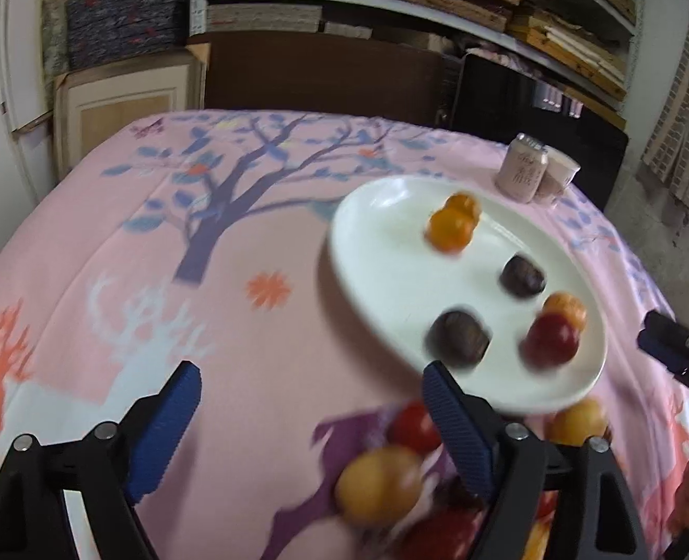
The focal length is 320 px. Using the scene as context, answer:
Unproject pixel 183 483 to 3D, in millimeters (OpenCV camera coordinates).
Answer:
(-78, 104, 123)

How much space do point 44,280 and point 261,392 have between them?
7.99 inches

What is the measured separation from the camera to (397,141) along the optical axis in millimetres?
479

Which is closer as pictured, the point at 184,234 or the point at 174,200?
the point at 184,234

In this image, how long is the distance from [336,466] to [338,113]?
3.620ft

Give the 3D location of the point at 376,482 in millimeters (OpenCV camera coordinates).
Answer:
(16, 88, 120)

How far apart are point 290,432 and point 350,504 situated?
0.180ft

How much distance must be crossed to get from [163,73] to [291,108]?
474mm

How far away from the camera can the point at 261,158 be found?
366 millimetres

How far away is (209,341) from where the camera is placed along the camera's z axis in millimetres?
187

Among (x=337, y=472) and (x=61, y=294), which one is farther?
(x=61, y=294)

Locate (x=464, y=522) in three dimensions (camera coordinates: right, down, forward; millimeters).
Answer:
(58, 109, 108)

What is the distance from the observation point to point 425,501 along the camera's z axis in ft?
0.46

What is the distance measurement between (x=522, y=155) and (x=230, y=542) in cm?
51.1

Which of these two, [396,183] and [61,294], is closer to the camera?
[61,294]

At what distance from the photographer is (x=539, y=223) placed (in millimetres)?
392

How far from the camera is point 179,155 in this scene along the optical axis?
1.155 ft

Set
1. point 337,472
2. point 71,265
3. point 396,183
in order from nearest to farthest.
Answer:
point 337,472
point 71,265
point 396,183

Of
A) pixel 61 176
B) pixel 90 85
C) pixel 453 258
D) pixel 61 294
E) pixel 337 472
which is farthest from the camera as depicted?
pixel 61 176

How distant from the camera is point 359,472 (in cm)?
12.6

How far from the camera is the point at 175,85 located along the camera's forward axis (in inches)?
32.44

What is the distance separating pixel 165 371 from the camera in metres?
0.16

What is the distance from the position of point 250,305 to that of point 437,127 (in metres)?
1.13
